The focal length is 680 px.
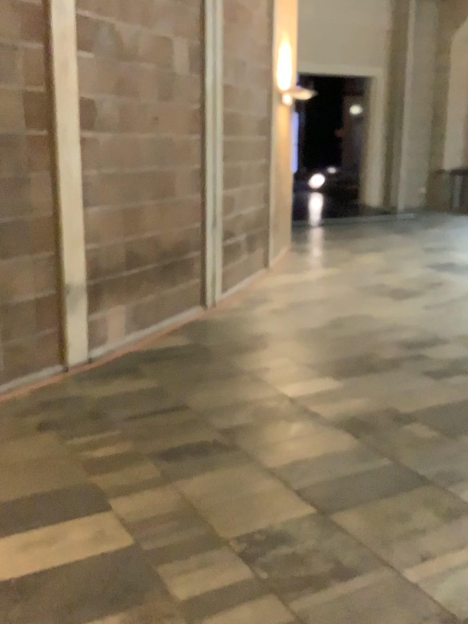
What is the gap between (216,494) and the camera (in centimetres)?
305

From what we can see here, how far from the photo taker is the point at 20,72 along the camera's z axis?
3962mm

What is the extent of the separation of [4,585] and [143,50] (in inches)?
147

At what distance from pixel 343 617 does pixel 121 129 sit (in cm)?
359

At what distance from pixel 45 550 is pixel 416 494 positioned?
1.58 metres

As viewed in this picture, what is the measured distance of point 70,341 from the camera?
182 inches

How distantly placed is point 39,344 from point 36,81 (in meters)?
1.62

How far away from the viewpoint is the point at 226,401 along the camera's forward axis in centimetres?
412

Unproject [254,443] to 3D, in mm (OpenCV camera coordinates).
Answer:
(106, 677, 3570)

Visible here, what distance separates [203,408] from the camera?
402 cm

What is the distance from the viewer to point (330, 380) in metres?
4.49

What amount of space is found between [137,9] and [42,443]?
10.0 feet

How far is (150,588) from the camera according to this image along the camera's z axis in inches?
94.8

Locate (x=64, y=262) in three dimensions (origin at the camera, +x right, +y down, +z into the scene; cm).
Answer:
(-111, -32, 448)

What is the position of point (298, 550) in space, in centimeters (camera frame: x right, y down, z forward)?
(25, 90, 263)

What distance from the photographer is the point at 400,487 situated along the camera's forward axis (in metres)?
3.10

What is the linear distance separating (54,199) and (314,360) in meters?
2.08

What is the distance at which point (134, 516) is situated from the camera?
2868 mm
